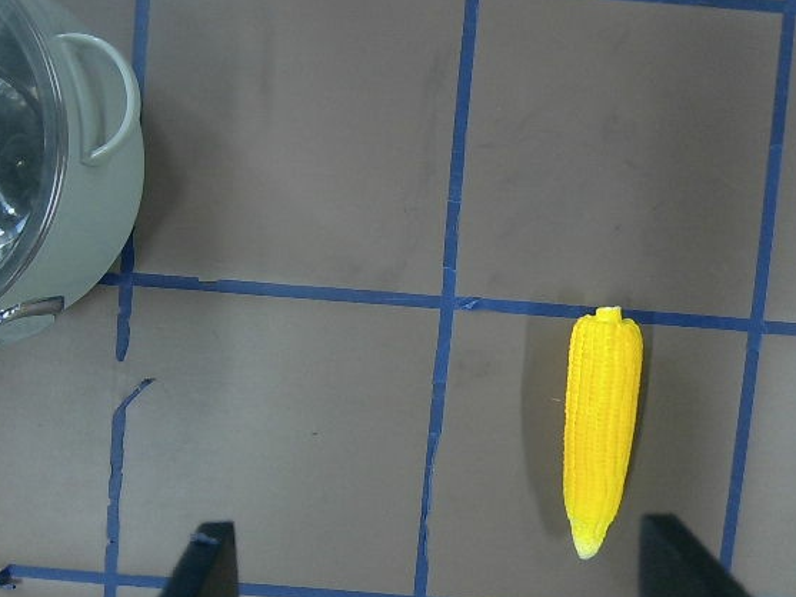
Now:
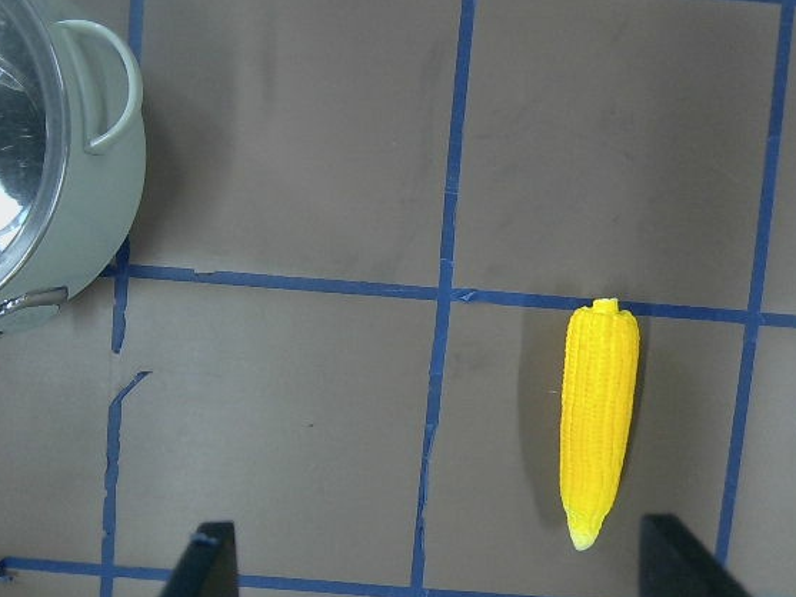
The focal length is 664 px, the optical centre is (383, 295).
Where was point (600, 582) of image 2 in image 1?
[604, 590]
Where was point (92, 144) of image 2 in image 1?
[90, 156]
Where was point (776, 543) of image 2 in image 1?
[780, 551]
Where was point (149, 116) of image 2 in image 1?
[147, 127]
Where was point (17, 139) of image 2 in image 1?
[16, 149]
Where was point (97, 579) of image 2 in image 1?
[101, 587]
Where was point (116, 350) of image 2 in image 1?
[120, 358]
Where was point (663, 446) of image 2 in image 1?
[667, 454]
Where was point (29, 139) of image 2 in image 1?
[27, 149]
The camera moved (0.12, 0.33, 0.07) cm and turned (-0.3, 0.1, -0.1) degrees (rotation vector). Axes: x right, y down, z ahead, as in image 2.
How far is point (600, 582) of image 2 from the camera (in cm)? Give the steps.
Match in image 1: (604, 590)
Lens distortion: small
With the camera's turn undone = (604, 590) rotated by (0.3, -0.1, 0.1) degrees = (602, 586)
Disparity in y = 586 - 582 = 4 px, too small to triangulate
Depth by eye ~ 51.5 cm
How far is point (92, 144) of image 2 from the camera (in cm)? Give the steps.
Match in image 1: (90, 156)
Lens distortion: small
With the camera's turn undone = (90, 156) rotated by (0.3, -0.1, 0.1) degrees = (89, 152)
Disparity in y = 152 - 144 = 8 px, too small to triangulate
Depth by eye ~ 36.9 cm
